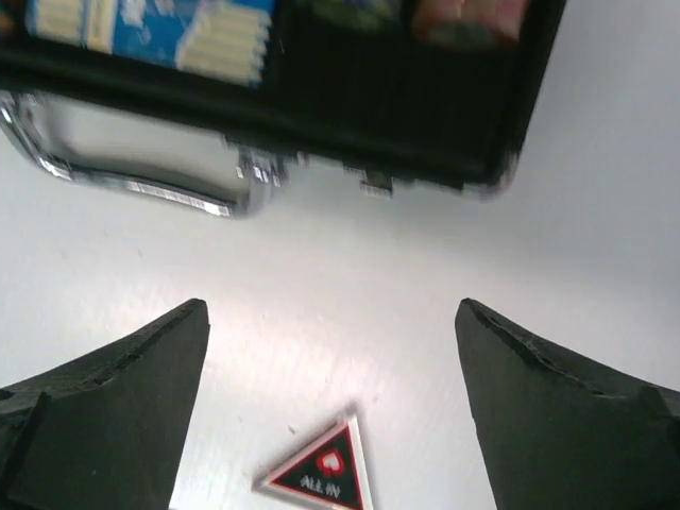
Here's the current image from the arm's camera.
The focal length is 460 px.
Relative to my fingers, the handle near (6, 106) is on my left.
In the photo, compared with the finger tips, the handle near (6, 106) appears higher.
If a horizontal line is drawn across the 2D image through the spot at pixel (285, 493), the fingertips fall above it.
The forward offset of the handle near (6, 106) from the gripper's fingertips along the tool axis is 3.0 inches.
